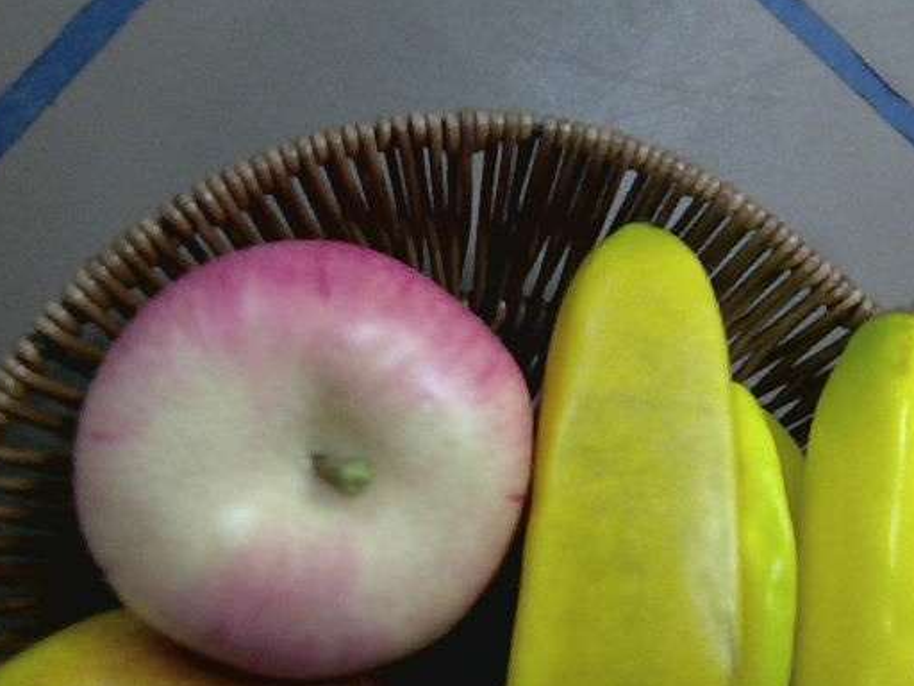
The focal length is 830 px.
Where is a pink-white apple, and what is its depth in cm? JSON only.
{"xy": [302, 445], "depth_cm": 13.5}
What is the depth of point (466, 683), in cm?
15.5
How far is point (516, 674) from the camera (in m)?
0.135
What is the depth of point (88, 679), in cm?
14.3
